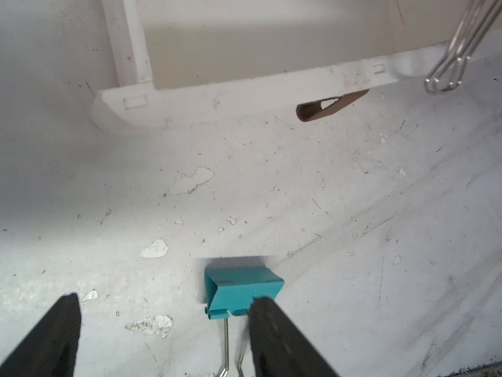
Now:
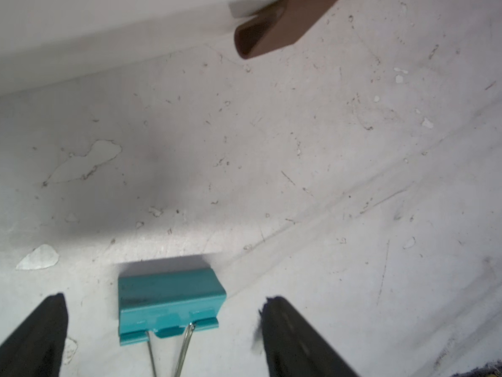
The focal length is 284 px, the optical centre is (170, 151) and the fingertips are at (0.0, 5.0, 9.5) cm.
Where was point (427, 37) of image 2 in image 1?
[398, 115]
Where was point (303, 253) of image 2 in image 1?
[327, 261]
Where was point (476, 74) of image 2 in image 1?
[429, 141]
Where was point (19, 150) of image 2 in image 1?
[152, 170]
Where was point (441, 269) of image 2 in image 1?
[420, 283]
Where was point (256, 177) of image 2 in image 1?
[296, 201]
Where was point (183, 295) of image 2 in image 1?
[256, 280]
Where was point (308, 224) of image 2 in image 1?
[329, 238]
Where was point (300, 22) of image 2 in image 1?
[340, 105]
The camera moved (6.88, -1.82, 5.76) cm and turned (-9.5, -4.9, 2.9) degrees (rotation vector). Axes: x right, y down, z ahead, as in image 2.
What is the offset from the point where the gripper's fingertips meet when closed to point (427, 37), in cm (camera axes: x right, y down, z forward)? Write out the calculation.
Match in image 1: (398, 115)
Lens distortion: small
Corrected for the turn = (398, 115) rotated by (9.5, 4.9, -2.9) degrees = (448, 47)
Parallax in x = 448 − 427 = 21 px
Pixels from centre = 448 − 170 = 278 px
Depth = (focal length × move right − pixels from centre × move ahead) / parallax = (284 × 6.88 − 278 × 5.76) / 21 = (1953.92 − 1601.28) / 21 = 352.64 / 21 = 16.8 cm
Right of the camera ≈ 15.3 cm
Down from the camera ≈ -6.3 cm
Offset = (right, down, depth) − fingertips = (15.3, -6.3, 16.8) − (0.0, 5.0, 9.5) = (15.3, -11.3, 7.3) cm
Between the fingers? no
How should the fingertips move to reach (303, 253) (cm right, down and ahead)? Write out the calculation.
Match in image 1: (327, 261)
Lens distortion: small
Corrected for the turn = (327, 261) rotated by (9.5, 4.9, -2.9) degrees = (356, 205)
Parallax in x = 356 − 303 = 53 px
Pixels from centre = 356 − 170 = 186 px
Depth = (focal length × move right − pixels from centre × move ahead) / parallax = (284 × 6.88 − 186 × 5.76) / 53 = (1953.92 − 1071.36) / 53 = 882.56 / 53 = 16.7 cm
Right of the camera ≈ 7.8 cm
Down from the camera ≈ 5.6 cm
Offset = (right, down, depth) − fingertips = (7.8, 5.6, 16.7) − (0.0, 5.0, 9.5) = (7.8, 0.6, 7.2) cm
Between the fingers? no
